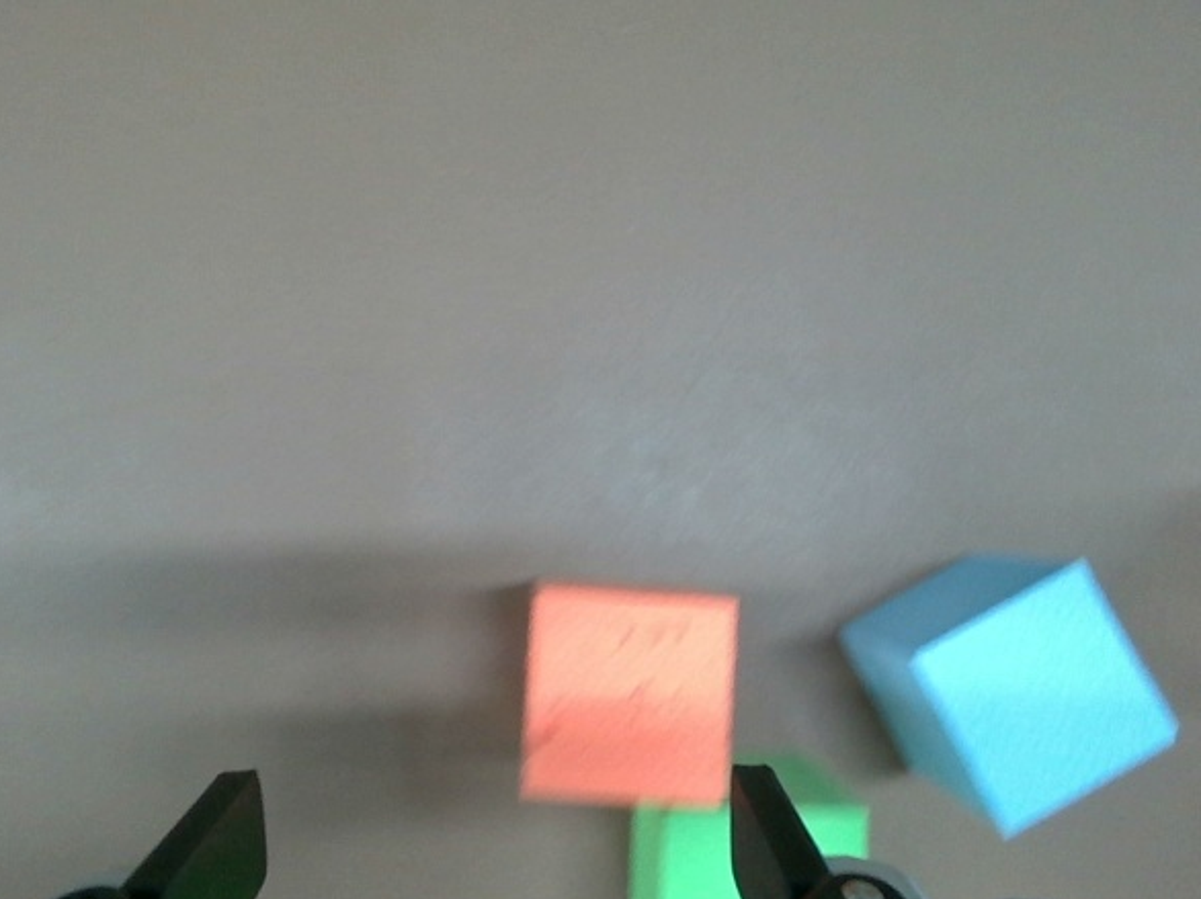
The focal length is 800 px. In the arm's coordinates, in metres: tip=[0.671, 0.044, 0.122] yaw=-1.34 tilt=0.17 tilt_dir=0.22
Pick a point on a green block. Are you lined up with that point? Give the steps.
Green block: at (695, 889)
Where the gripper would land: (516, 678)
Offset right in the picture ≈ 0.054 m
Offset up in the picture ≈ -0.053 m
Picture right, in the arm's axes = (cos(yaw), sin(yaw)) = (cos(-1.34), sin(-1.34)) = (0.229, -0.973)
Picture up, in the arm's axes = (-sin(yaw), cos(yaw)) = (0.973, 0.229)
Move = offset right × picture right + offset up × picture up = 0.054 × (0.229, -0.973) + (-0.053) × (0.973, 0.229) = (-0.039, -0.065) m
Target = tip + move = (0.671, 0.044) + (-0.039, -0.065) = (0.632, -0.021) m
Length of the move = √((-0.039)² + (-0.065)²) = 0.076 m
Lined up (within 0.02 m)? 0.076 ≥ 0.02, so no
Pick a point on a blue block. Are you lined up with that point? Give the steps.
Blue block: at (1015, 695)
Where the gripper would land: (516, 678)
Offset right in the picture ≈ 0.151 m
Offset up in the picture ≈ 0.003 m
Picture right, in the arm's axes = (cos(yaw), sin(yaw)) = (cos(-1.34), sin(-1.34)) = (0.229, -0.973)
Picture up, in the arm's axes = (-sin(yaw), cos(yaw)) = (0.973, 0.229)
Move = offset right × picture right + offset up × picture up = 0.151 × (0.229, -0.973) + 0.003 × (0.973, 0.229) = (0.037, -0.146) m
Target = tip + move = (0.671, 0.044) + (0.037, -0.146) = (0.708, -0.102) m
Length of the move = √(0.037² + (-0.146)²) = 0.151 m
Lined up (within 0.02 m)? 0.151 ≥ 0.02, so no
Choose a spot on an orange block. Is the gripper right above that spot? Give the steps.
Orange block: at (628, 695)
Where the gripper would land: (516, 678)
Offset right in the picture ≈ 0.035 m
Offset up in the picture ≈ 0.005 m, after correcting for the viewing angle (in raw pixels, the point is below the landing spot)
Picture right, in the arm's axes = (cos(yaw), sin(yaw)) = (cos(-1.34), sin(-1.34)) = (0.229, -0.973)
Picture up, in the arm's axes = (-sin(yaw), cos(yaw)) = (0.973, 0.229)
Move = offset right × picture right + offset up × picture up = 0.035 × (0.229, -0.973) + 0.005 × (0.973, 0.229) = (0.013, -0.033) m
Target = tip + move = (0.671, 0.044) + (0.013, -0.033) = (0.684, 0.011) m
Length of the move = √(0.013² + (-0.033)²) = 0.035 m
Lined up (within 0.02 m)? 0.035 ≥ 0.02, so no
